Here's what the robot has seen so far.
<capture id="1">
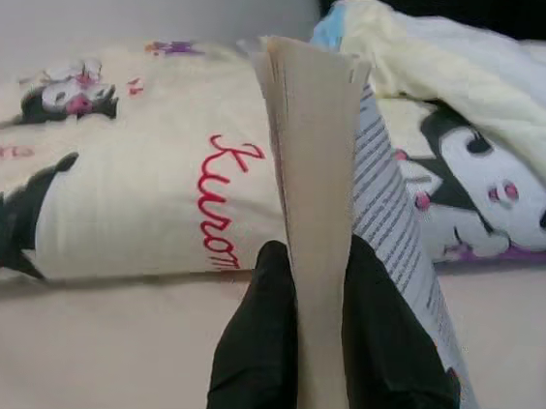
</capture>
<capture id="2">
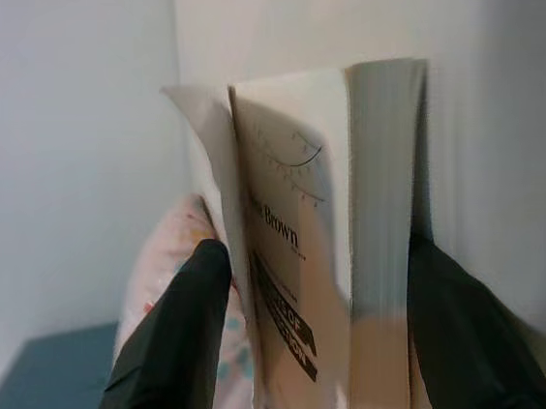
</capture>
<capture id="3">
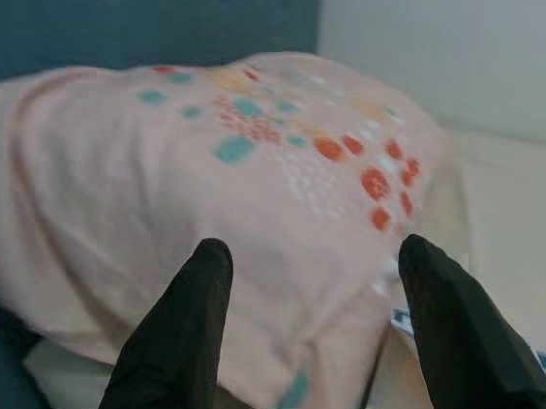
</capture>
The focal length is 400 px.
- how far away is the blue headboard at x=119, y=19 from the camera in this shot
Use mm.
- 408 mm
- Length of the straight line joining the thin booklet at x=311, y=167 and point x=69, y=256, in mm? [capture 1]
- 286 mm
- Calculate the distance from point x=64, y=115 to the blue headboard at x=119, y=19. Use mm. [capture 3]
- 160 mm
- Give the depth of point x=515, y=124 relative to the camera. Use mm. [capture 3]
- 854 mm
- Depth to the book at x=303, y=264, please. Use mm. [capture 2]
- 109 mm
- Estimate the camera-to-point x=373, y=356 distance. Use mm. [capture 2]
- 95 mm
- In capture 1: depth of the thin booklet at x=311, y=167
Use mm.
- 86 mm
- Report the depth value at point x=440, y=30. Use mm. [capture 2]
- 81 mm
